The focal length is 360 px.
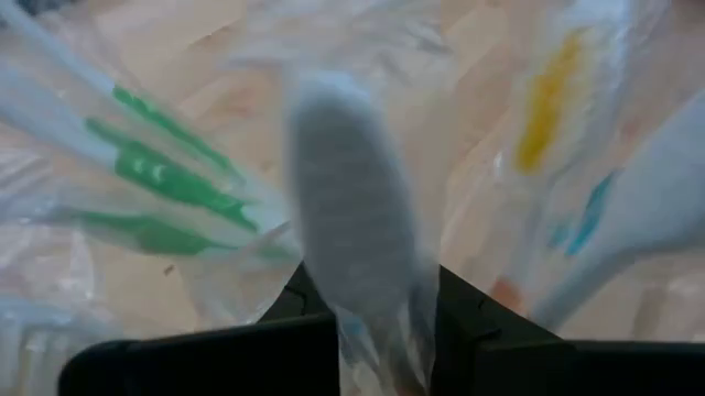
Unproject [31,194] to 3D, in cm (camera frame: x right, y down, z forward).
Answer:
(-20.1, -0.5, 21.9)

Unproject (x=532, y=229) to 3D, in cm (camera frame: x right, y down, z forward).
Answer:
(12.1, 1.9, 24.2)

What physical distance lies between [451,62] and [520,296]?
0.703ft

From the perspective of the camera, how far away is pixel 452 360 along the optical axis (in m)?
0.067

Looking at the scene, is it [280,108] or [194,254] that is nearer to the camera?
[194,254]

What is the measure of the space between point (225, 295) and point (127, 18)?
28.0cm

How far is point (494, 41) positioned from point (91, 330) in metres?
0.389

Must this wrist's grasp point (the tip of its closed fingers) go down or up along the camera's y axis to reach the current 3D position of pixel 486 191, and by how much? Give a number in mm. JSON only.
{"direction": "up", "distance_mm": 26}

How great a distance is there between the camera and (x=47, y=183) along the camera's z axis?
0.737 ft

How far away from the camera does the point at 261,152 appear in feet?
0.833

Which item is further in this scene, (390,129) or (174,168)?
(390,129)

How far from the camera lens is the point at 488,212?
9.69 inches

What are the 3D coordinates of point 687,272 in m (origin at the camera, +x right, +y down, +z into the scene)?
(0.224, 0.048, 0.238)

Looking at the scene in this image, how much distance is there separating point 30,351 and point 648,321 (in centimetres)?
34.5

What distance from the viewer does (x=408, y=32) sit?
13.37 inches

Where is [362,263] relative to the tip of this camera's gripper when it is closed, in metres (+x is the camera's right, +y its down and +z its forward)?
(-0.008, -0.003, -0.016)

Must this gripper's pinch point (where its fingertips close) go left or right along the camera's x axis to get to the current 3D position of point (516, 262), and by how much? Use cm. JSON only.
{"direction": "right", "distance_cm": 9.3}

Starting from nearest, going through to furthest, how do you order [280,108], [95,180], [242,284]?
[242,284] < [95,180] < [280,108]

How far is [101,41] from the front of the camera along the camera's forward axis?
0.297 metres

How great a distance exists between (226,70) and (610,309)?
326mm

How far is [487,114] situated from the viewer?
0.293m

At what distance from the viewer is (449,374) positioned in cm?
6.8

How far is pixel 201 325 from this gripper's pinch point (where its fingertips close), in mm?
129

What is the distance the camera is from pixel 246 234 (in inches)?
8.61

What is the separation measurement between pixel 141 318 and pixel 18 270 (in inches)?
3.00

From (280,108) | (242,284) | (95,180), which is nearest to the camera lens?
(242,284)

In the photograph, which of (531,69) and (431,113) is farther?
(531,69)
